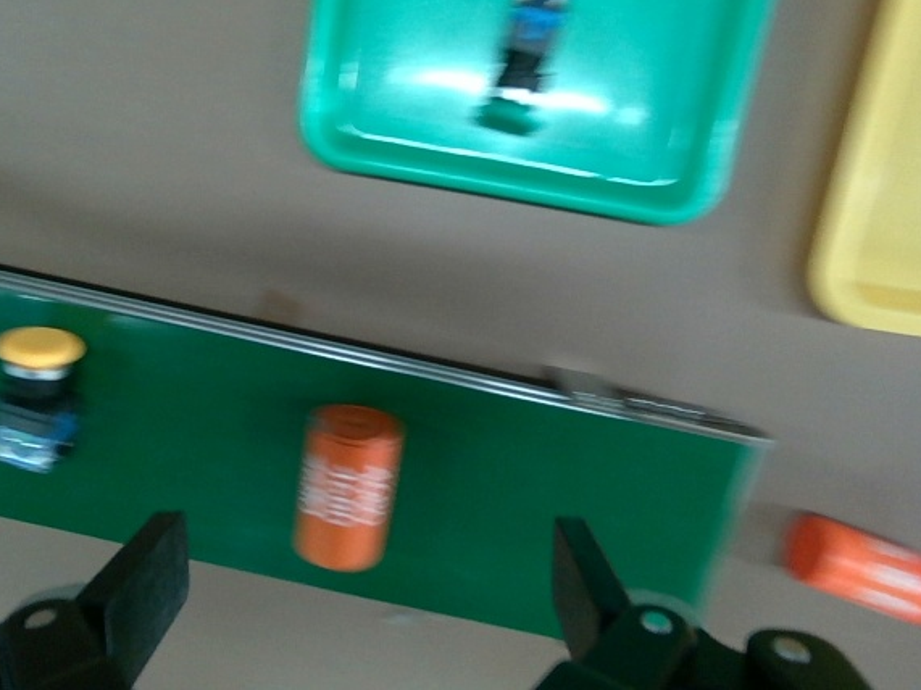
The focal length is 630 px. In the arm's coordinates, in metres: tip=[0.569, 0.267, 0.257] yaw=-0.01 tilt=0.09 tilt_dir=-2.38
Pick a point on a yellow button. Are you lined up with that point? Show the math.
Yellow button: pixel (28, 347)
Spot straight below the gripper: (422, 326)
Error right in the picture ≈ -0.219 m
Error up in the picture ≈ 0.004 m
Picture right, in the arm's axes = (cos(yaw), sin(yaw)) = (cos(-0.01), sin(-0.01)) = (1.000, -0.010)
Picture up, in the arm's axes = (-sin(yaw), cos(yaw)) = (0.010, 1.000)
Move = error right × picture right + error up × picture up = -0.219 × (1.000, -0.010) + 0.004 × (0.010, 1.000) = (-0.219, 0.006) m
Goal = tip + move = (0.569, 0.267) + (-0.219, 0.006) = (0.350, 0.273) m
Length of the move = √((-0.219)² + 0.006²) = 0.219 m
Lined up (within 0.02 m)? 0.219 ≥ 0.02, so no
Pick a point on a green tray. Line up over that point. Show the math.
Green tray: pixel (636, 118)
Spot straight below the gripper: (422, 326)
Error right in the picture ≈ 0.132 m
Error up in the picture ≈ 0.131 m
Picture right, in the arm's axes = (cos(yaw), sin(yaw)) = (cos(-0.01), sin(-0.01)) = (1.000, -0.010)
Picture up, in the arm's axes = (-sin(yaw), cos(yaw)) = (0.010, 1.000)
Move = error right × picture right + error up × picture up = 0.132 × (1.000, -0.010) + 0.131 × (0.010, 1.000) = (0.133, 0.130) m
Goal = tip + move = (0.569, 0.267) + (0.133, 0.130) = (0.702, 0.397) m
Length of the move = √(0.133² + 0.130²) = 0.186 m
Lined up before the move (within 0.02 m)? 0.186 ≥ 0.02, so no
